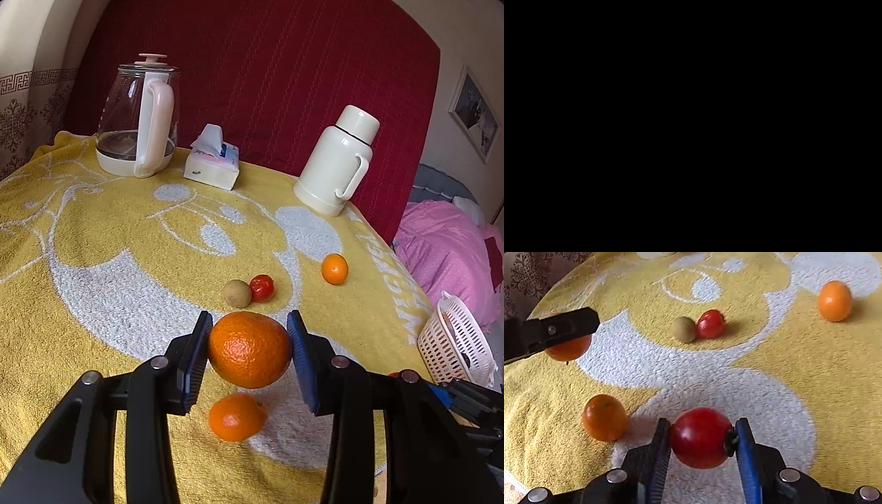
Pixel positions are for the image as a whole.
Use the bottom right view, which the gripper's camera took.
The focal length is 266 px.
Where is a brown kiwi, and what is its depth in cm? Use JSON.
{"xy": [683, 329], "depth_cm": 26.6}
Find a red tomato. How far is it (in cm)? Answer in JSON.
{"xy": [701, 438], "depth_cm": 11.3}
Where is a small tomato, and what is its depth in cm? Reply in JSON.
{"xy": [710, 323], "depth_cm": 26.0}
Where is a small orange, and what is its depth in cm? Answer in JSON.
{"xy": [834, 300], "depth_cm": 22.9}
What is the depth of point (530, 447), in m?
0.218
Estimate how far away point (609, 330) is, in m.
0.339
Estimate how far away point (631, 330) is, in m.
0.322
